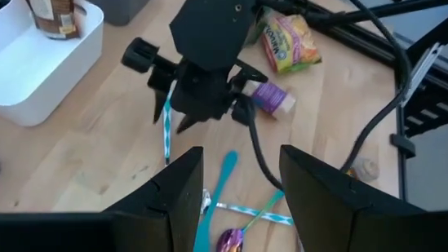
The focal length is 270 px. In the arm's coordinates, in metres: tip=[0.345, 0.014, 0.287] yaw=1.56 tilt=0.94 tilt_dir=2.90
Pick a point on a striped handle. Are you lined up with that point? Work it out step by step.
Striped handle: pixel (166, 121)
Where the gripper would land if lowered straight down: (157, 235)
Error right in the picture ≈ -0.005 m (measured in the arm's xy plane; from this camera angle, the point appears right of the landing spot)
Error up in the picture ≈ 0.163 m
Picture right, in the arm's axes = (cos(yaw), sin(yaw)) = (cos(1.56), sin(1.56)) = (0.011, 1.000)
Picture up, in the arm's axes = (-sin(yaw), cos(yaw)) = (-1.000, 0.011)
Move = error right · picture right + error up · picture up = -0.005 · (0.011, 1.000) + 0.163 · (-1.000, 0.011) = (-0.163, -0.003) m
Goal = tip + move = (0.345, 0.014) + (-0.163, -0.003) = (0.182, 0.011) m
Length of the move = √((-0.163)² + (-0.003)²) = 0.163 m
Lined up (within 0.02 m)? 0.163 ≥ 0.02, so no
